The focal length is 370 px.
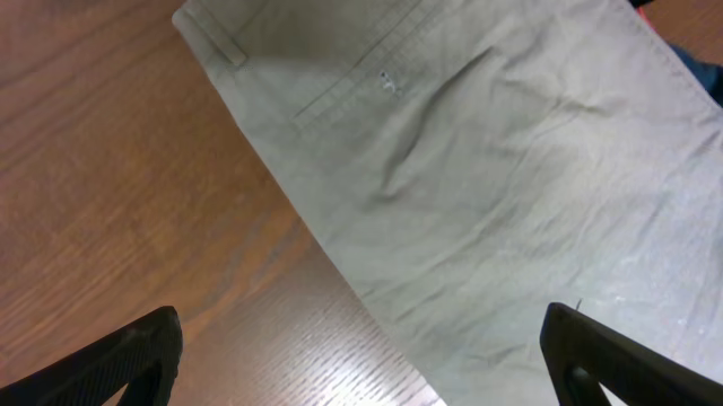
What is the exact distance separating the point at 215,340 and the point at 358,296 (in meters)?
0.120

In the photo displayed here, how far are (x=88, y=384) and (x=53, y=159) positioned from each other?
0.291 metres

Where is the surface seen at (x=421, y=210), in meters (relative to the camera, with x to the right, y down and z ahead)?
(0.044, 0.006, 0.256)

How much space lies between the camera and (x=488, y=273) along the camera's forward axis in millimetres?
264

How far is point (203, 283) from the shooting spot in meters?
0.287

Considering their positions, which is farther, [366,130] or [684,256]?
[684,256]

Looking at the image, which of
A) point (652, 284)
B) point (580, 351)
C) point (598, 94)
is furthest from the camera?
point (652, 284)

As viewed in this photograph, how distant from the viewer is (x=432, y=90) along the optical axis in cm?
24.9

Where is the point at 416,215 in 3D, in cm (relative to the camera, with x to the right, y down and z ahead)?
(4.1, 1.0, 25.7)

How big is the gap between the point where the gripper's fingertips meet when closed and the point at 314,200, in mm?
176

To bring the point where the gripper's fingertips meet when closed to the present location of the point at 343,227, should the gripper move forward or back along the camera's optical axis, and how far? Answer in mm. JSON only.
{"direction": "forward", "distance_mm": 170}

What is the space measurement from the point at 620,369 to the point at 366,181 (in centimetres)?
19.8

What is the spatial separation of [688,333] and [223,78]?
0.399 metres

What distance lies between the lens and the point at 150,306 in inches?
11.26

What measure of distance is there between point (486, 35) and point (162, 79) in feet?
0.791

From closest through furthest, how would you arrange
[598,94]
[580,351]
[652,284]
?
[580,351] < [598,94] < [652,284]

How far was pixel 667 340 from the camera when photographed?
0.923 ft

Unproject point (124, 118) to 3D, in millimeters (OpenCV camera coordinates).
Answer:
(-180, -64, 281)

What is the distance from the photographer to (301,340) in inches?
11.49

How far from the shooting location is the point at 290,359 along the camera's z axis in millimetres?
292

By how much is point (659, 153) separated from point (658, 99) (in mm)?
39

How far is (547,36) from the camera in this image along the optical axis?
9.54 inches

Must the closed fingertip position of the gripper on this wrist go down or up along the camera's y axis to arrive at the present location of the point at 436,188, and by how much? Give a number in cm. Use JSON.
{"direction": "up", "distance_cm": 4.4}

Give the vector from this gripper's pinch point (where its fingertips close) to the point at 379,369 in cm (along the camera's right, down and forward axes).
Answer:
(1.7, 10.1, 20.0)

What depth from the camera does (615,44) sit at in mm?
246

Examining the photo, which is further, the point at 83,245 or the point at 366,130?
the point at 83,245

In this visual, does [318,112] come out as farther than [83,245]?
No
